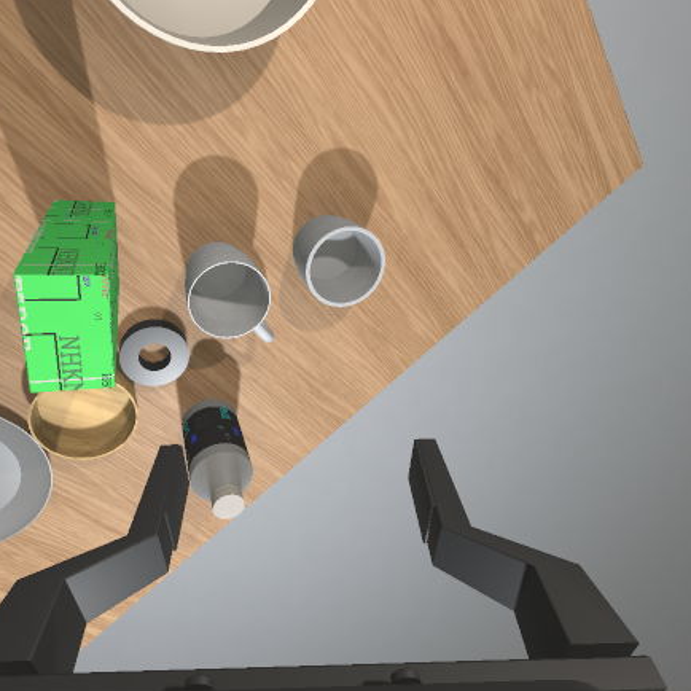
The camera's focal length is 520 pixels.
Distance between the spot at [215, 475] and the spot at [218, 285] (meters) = 0.187 m
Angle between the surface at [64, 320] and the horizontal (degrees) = 0°
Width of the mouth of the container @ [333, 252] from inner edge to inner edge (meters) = 0.072 m
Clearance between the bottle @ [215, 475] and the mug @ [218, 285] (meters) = 0.106 m
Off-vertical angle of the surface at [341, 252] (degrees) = 90°
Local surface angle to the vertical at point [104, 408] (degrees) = 90°
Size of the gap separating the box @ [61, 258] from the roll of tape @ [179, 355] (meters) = 0.044 m
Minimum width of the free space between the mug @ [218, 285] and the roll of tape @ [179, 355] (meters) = 0.040 m
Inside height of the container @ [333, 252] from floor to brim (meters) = 0.056 m
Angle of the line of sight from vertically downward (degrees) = 36°
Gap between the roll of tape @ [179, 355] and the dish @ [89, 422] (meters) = 0.005 m
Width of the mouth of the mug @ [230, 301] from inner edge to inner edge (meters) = 0.070 m
